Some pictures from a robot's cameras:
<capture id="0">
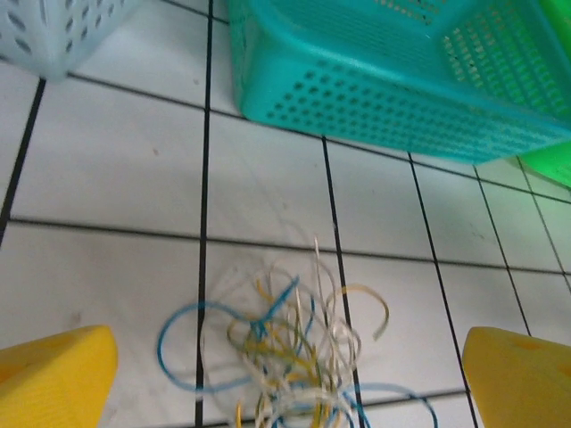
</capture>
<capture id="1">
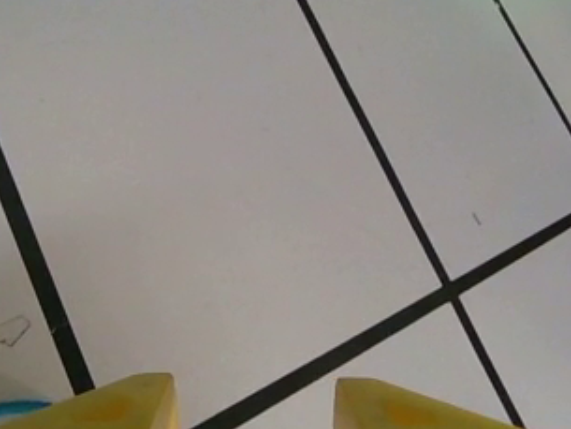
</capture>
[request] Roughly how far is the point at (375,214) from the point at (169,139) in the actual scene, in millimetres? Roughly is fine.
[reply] 58 mm.
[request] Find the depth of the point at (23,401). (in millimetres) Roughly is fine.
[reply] 121 mm.
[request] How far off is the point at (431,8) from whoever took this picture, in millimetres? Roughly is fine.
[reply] 240 mm.
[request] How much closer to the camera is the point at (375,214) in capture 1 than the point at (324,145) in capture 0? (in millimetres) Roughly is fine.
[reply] 106 mm.
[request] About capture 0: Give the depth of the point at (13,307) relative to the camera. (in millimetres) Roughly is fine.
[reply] 160 mm.
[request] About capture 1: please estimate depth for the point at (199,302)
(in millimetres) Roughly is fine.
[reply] 148 mm.
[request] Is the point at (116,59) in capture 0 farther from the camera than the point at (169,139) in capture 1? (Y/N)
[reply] Y.
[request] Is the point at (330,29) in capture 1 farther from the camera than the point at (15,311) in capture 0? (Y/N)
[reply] Y.
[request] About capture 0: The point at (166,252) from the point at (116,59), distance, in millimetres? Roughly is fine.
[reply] 139 mm.
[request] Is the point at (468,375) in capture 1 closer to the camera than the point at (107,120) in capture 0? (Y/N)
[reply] Y.
